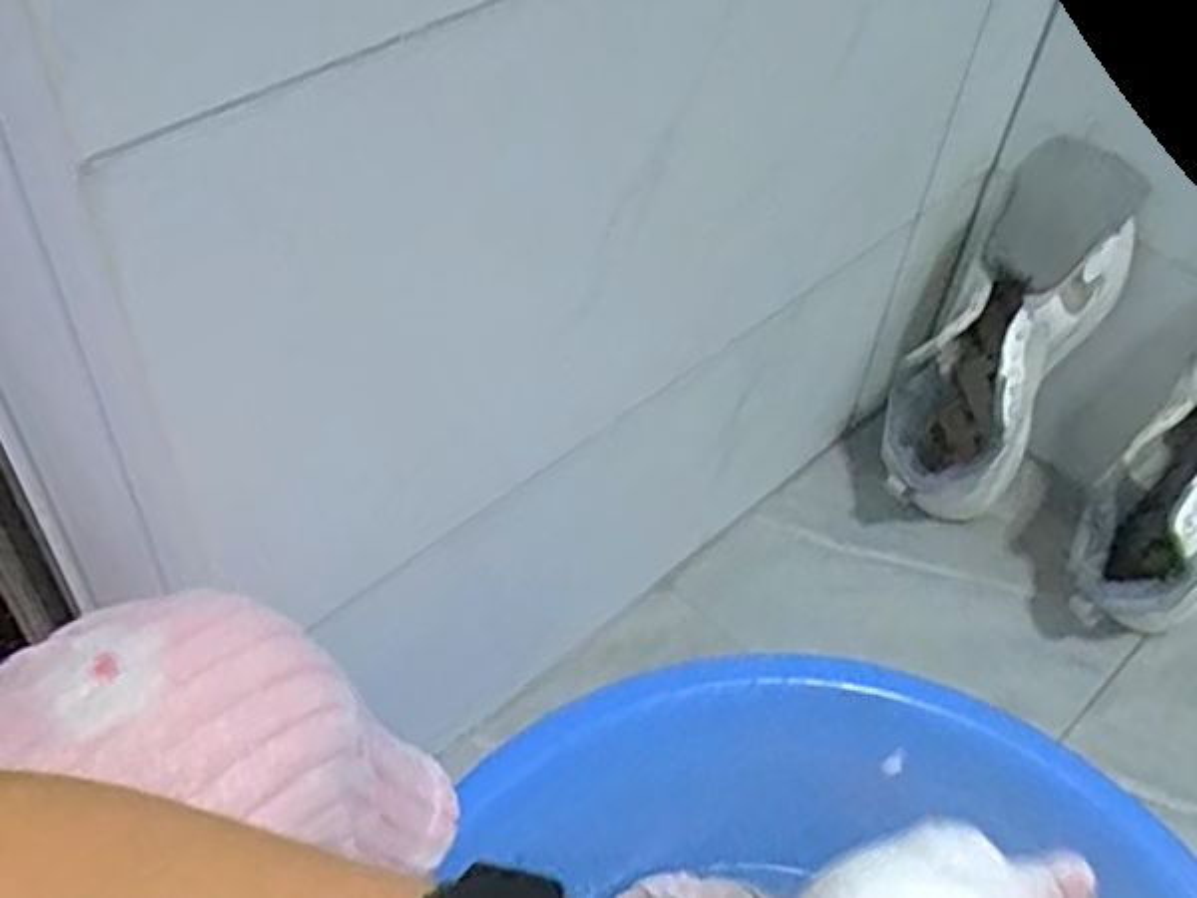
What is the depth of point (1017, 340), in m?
0.86
